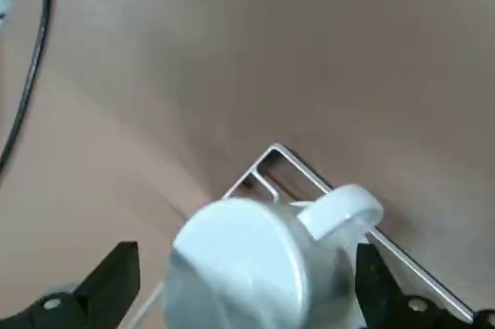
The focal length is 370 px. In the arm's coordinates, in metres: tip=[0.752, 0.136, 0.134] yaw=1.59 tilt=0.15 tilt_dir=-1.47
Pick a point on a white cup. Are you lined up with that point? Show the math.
White cup: at (258, 280)
Spot straight below the gripper: (249, 249)
Gap right in the picture ≈ 0.010 m
Gap up in the picture ≈ 0.004 m
Picture right, in the arm's axes = (cos(yaw), sin(yaw)) = (cos(1.59), sin(1.59)) = (-0.019, 1.000)
Picture up, in the arm's axes = (-sin(yaw), cos(yaw)) = (-1.000, -0.019)
Move = gap right × picture right + gap up × picture up = 0.010 × (-0.019, 1.000) + 0.004 × (-1.000, -0.019) = (-0.004, 0.010) m
Goal = tip + move = (0.752, 0.136) + (-0.004, 0.010) = (0.748, 0.146) m
Length of the move = √((-0.004)² + 0.010²) = 0.011 m
Lined up (within 0.02 m)? 0.011 < 0.02, so yes
